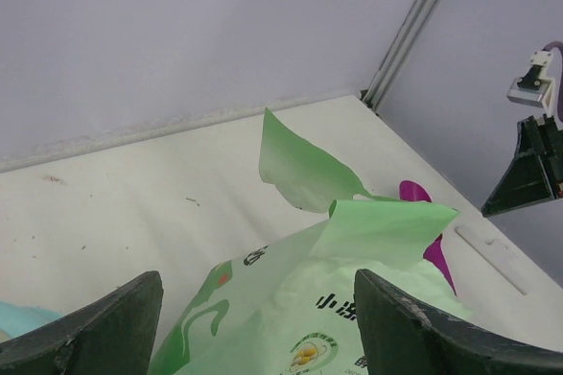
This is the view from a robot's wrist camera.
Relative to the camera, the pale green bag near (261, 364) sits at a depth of 23.5 cm.
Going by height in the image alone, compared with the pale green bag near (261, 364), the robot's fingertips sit higher.
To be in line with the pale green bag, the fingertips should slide 0.2 cm to the right.
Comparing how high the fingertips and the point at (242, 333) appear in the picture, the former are higher.
